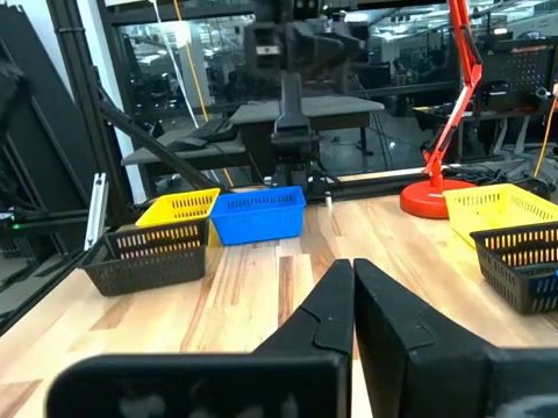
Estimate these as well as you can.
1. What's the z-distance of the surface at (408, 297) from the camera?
approx. 7.7 cm
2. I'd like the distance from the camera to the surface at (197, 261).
approx. 50.8 cm
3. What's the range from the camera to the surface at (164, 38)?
approx. 325.3 cm
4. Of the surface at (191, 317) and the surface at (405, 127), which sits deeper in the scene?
the surface at (405, 127)
